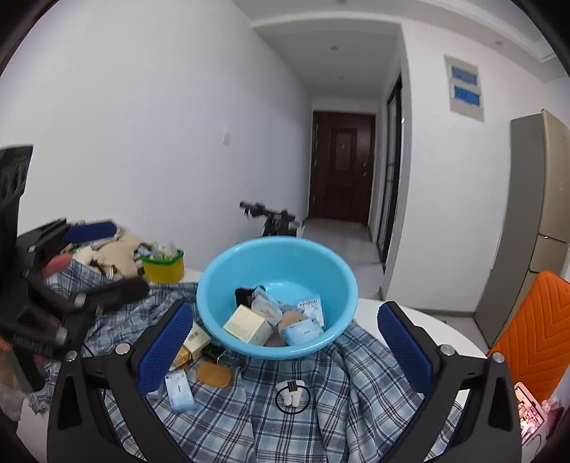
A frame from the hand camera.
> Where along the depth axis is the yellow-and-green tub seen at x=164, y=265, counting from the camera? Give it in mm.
575 mm
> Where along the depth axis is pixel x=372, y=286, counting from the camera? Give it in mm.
2027 mm
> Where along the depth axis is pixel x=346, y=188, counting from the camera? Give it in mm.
3986 mm
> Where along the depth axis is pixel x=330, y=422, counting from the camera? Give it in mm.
231 mm
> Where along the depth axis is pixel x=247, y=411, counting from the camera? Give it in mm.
259 mm
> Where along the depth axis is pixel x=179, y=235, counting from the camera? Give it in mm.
1109 mm
